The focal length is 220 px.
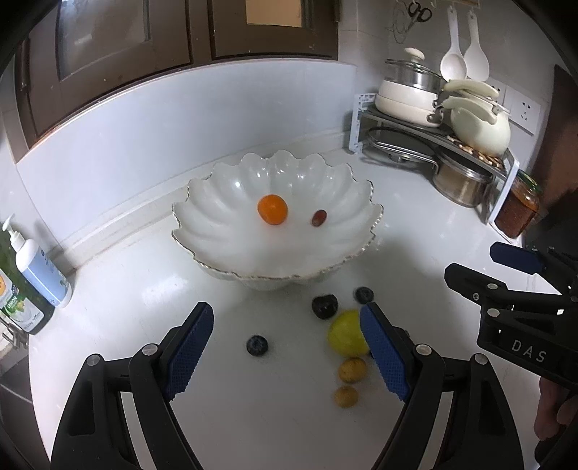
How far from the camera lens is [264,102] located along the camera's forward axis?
1.242 ft

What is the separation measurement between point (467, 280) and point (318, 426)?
0.586ft

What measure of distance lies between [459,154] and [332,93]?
335 millimetres

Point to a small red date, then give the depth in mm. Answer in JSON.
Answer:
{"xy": [319, 218], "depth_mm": 326}

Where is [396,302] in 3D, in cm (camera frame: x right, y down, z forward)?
(13.7, 7.1, 24.7)

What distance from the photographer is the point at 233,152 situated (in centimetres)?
41.2

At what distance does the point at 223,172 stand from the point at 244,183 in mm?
42

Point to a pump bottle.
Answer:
(40, 269)

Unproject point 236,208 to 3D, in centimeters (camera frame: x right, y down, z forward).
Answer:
(-8.4, -6.3, 36.3)

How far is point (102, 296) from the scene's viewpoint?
254 millimetres

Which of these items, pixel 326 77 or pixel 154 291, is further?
pixel 326 77

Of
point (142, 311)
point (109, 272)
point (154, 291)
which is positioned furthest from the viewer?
point (109, 272)

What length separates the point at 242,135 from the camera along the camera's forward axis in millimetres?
399

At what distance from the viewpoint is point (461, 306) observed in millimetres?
230

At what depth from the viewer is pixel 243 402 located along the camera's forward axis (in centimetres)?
17.5

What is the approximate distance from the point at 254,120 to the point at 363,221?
29.5 centimetres

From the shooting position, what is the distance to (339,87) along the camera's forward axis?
44.7cm

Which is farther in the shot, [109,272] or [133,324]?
[109,272]

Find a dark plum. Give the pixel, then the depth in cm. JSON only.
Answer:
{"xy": [324, 306], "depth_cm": 22.8}

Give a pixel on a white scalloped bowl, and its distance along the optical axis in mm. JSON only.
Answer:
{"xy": [224, 231], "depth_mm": 328}

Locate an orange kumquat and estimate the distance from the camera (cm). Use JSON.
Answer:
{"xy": [273, 209], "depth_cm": 31.3}

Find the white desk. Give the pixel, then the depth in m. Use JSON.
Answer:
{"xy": [108, 325], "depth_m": 0.222}

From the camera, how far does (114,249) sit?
0.325 metres
